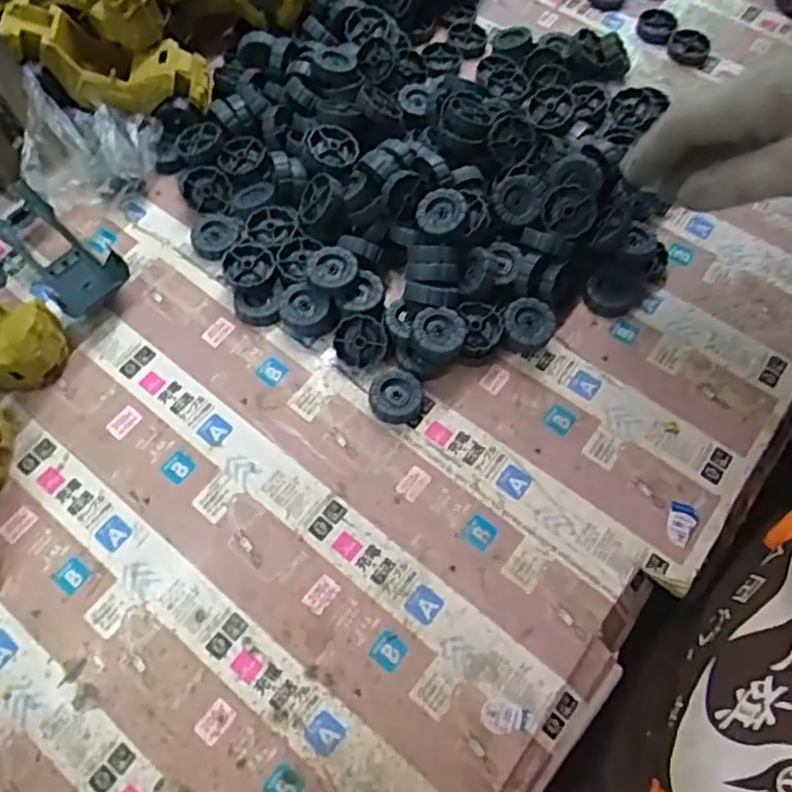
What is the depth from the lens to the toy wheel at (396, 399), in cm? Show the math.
Edge pixels: (396, 367), (396, 425)
Physical size across the line of sight ≈ 4.1 cm
Apparent size = 425 - 367 = 58 px
Focal length ≈ 680 px
Distance = focal length · physical size / apparent size = 680 · 4.1 / 58 = 48.1 cm
